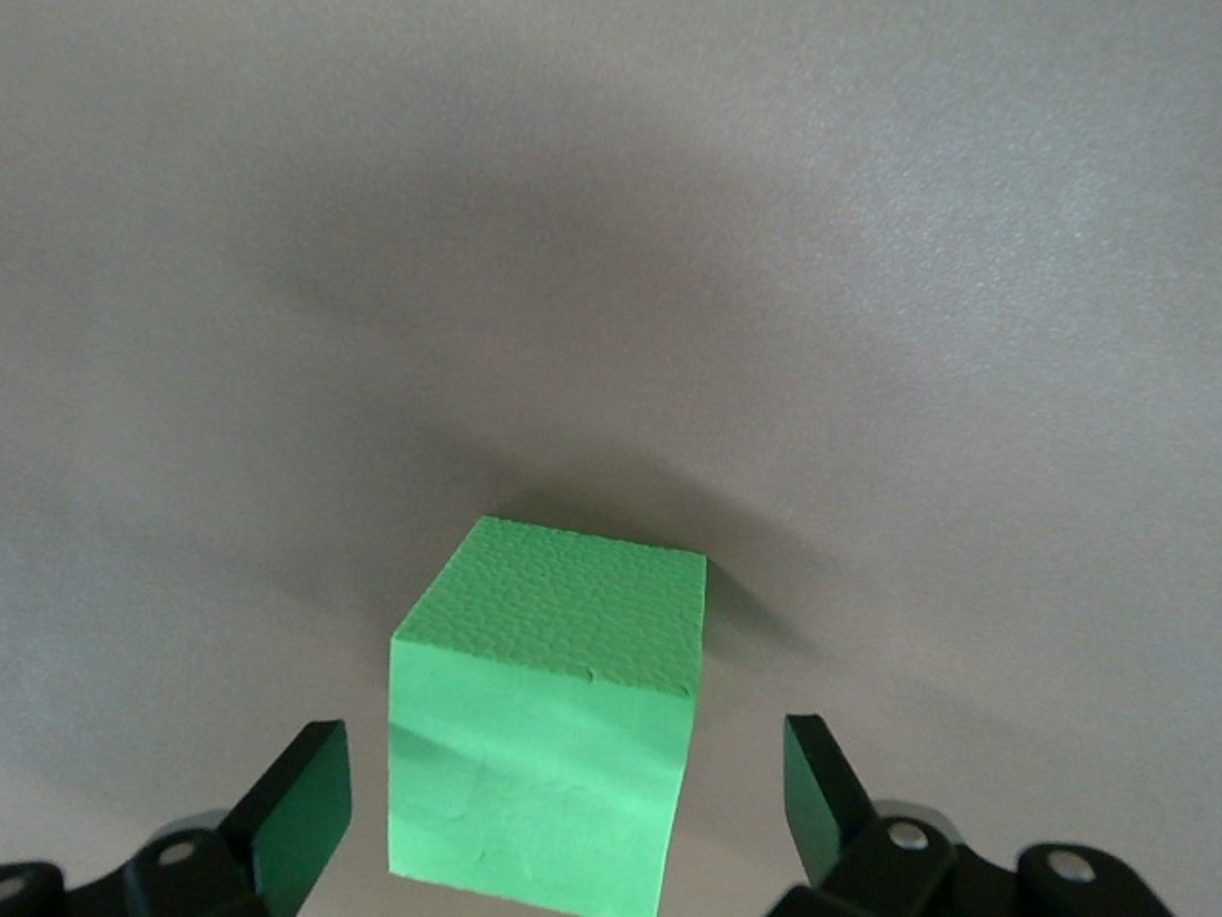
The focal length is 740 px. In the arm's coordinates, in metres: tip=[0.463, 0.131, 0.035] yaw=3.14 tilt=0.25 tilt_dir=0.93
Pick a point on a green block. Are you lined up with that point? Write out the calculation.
Green block: at (550, 736)
Where the gripper would land: (567, 730)
Offset right in the image ≈ 0.002 m
Offset up in the image ≈ 0.015 m
Image right, in the arm's axes = (cos(yaw), sin(yaw)) = (cos(3.14), sin(3.14)) = (-1.000, 0.002)
Image up, in the arm's axes = (-sin(yaw), cos(yaw)) = (-0.002, -1.000)
Move = offset right · image right + offset up · image up = 0.002 · (-1.000, 0.002) + 0.015 · (-0.002, -1.000) = (-0.002, -0.015) m
Target = tip + move = (0.463, 0.131) + (-0.002, -0.015) = (0.461, 0.116) m
Distance to move = √((-0.002)² + (-0.015)²) = 0.015 m
Lined up (within 0.02 m)? 0.015 < 0.02, so yes
